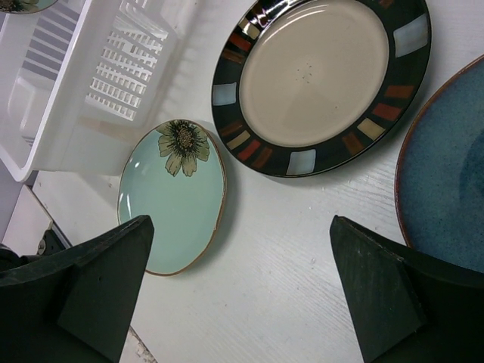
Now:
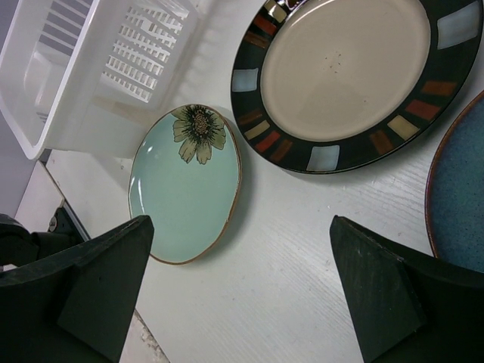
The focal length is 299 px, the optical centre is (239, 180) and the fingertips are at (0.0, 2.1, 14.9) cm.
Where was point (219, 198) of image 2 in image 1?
[206, 208]
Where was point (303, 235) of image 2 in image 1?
[288, 237]
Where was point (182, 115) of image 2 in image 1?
[166, 130]
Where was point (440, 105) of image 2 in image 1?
[401, 107]
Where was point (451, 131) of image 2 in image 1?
[412, 129]
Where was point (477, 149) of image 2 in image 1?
[436, 144]
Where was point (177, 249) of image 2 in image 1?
[167, 260]
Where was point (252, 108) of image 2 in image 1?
[232, 120]
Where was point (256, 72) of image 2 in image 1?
[235, 86]
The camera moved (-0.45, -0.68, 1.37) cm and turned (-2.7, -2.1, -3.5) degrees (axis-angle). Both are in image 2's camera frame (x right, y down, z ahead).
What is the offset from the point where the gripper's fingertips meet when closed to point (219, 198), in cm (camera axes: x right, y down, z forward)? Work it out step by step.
In image 1: (206, 208)
Lens distortion: small
Without the rotation = (206, 208) rotated by (2.7, 2.1, 3.5) degrees = (216, 192)
Disparity in y = 192 - 198 = -6 px, too small to triangulate
Depth by eye: about 34.5 cm
Right of the camera = (x - centre x) * depth / focal length = (219 - 239) * 34.5 / 299 = -2.3 cm
Down from the camera = (y - centre y) * depth / focal length = (198 - 180) * 34.5 / 299 = 2.1 cm
Offset = (right, down, depth) - fingertips = (-2.3, 2.1, 34.5) - (0.0, 2.1, 14.9) = (-2.3, 0.0, 19.6) cm
Is that point where the fingertips would close? no
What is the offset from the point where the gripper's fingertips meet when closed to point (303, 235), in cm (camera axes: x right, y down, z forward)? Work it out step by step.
In image 1: (288, 237)
Lens distortion: small
Without the rotation = (288, 237) rotated by (2.7, 2.1, 3.5) degrees = (296, 226)
Disparity in y = 226 - 235 = -9 px, too small to triangulate
Depth by eye: about 27.9 cm
Right of the camera = (x - centre x) * depth / focal length = (303 - 239) * 27.9 / 299 = 6.0 cm
Down from the camera = (y - centre y) * depth / focal length = (235 - 180) * 27.9 / 299 = 5.1 cm
Offset = (right, down, depth) - fingertips = (6.0, 5.1, 27.9) - (0.0, 2.1, 14.9) = (6.0, 3.0, 13.0) cm
Is that point where the fingertips would close? no
